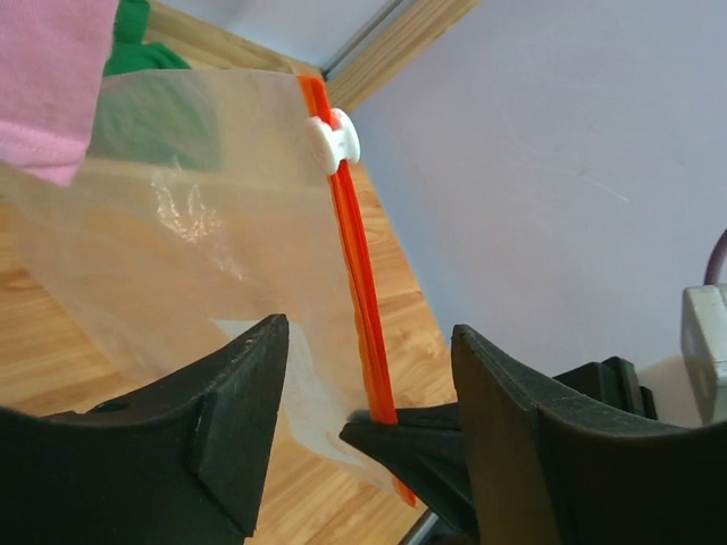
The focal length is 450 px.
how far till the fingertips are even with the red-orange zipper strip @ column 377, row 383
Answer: ~0.006 meters
